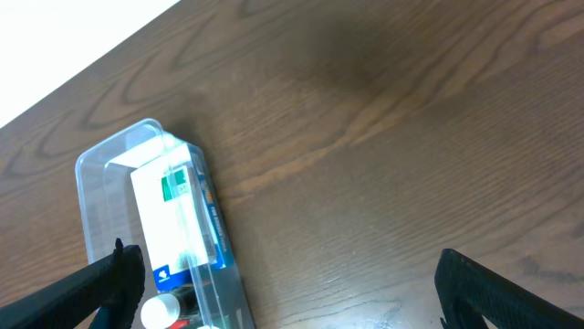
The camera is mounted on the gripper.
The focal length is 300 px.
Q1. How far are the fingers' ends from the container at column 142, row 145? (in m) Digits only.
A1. 0.338

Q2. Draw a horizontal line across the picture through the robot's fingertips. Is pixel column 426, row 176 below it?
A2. no

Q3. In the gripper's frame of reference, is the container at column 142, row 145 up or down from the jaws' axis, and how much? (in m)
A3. 0.063 down

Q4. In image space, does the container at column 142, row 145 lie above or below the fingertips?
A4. above

